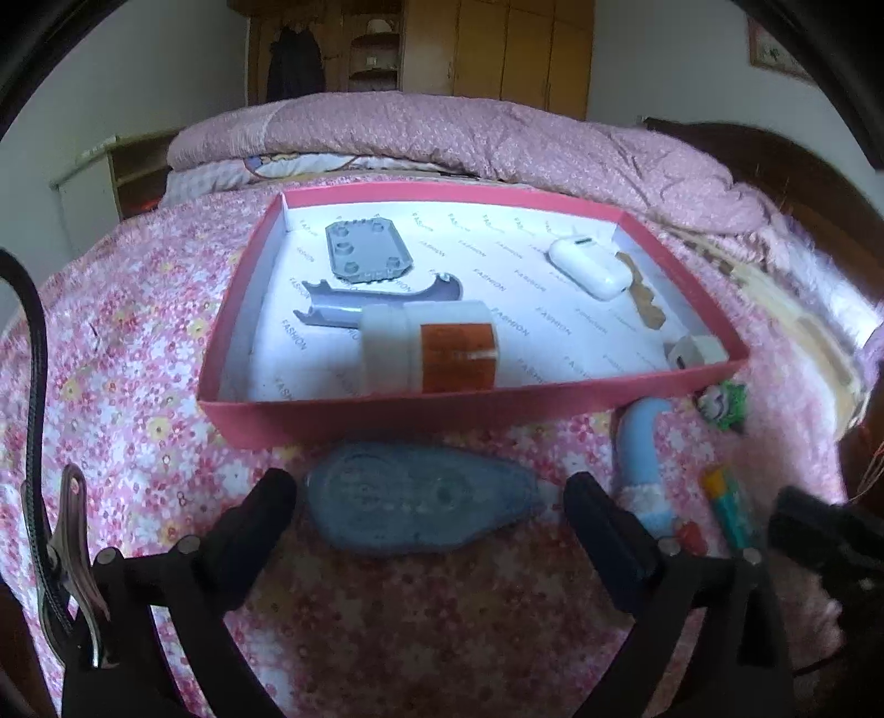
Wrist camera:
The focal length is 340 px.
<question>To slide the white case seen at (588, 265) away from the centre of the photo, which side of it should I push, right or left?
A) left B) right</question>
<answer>A)</answer>
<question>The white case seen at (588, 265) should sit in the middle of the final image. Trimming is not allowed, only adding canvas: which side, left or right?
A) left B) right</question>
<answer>B)</answer>
